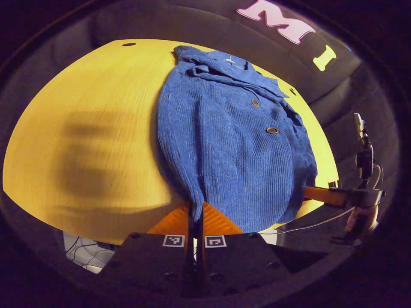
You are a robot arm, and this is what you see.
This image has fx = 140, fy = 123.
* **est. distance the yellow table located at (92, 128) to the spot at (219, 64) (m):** 0.306
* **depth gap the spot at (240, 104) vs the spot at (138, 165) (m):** 0.104
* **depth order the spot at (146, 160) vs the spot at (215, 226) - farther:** spot at (146, 160)
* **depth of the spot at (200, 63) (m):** 0.249
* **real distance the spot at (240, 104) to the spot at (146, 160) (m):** 0.205
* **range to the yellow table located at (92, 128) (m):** 0.132
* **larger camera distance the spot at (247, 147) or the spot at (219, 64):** spot at (219, 64)
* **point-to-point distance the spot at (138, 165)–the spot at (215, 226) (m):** 0.109
